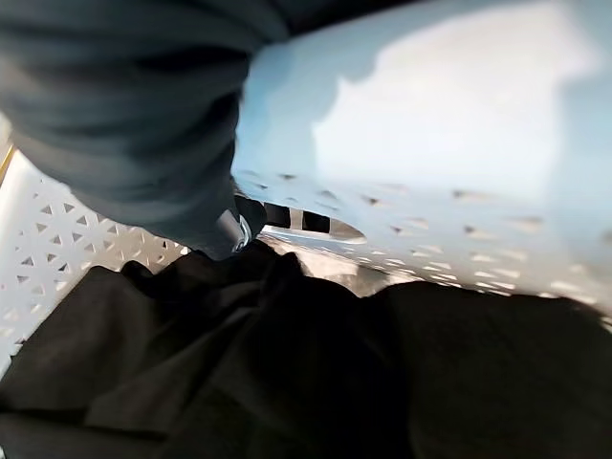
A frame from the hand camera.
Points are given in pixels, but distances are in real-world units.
1. What is the distance between pixel (x=401, y=145) and pixel (x=461, y=304), measured point to point? Tell me briefly.
81 mm
2. Report the point-to-point distance between pixel (x=264, y=183) and pixel (x=419, y=221). Tell me briefly.
About 37 mm, straight-line.
3. quick q: pixel (x=461, y=304) under 80 mm from the cam? (yes/no)
No
4. Give the depth of pixel (x=401, y=145) relative to the camera. Tell me briefly.
That's 47 mm.
